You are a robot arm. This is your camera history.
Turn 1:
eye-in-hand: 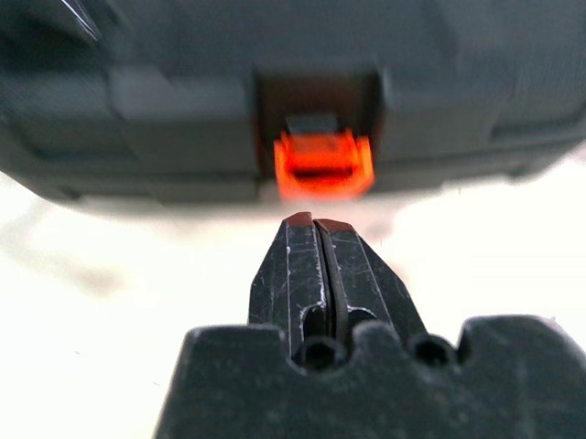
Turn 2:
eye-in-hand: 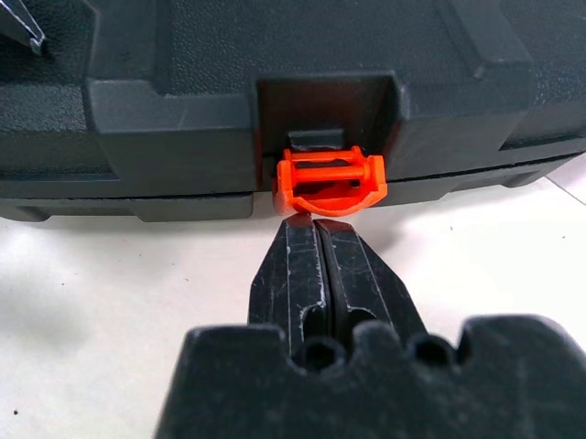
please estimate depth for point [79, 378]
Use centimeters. Approximately 11.1 cm
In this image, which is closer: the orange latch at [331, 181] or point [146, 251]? The orange latch at [331, 181]
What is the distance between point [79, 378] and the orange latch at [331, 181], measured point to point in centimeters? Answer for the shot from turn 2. Approximately 9.8 cm
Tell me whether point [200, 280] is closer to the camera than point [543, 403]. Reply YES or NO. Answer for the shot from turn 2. NO
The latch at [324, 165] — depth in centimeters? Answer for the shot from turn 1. Approximately 11.5 cm
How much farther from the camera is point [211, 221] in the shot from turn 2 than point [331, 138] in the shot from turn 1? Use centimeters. 2.7 cm
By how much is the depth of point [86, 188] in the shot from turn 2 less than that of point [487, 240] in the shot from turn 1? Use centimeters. 5.5 cm
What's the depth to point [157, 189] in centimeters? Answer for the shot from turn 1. Approximately 13.3 cm
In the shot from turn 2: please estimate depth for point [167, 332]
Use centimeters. Approximately 11.9 cm
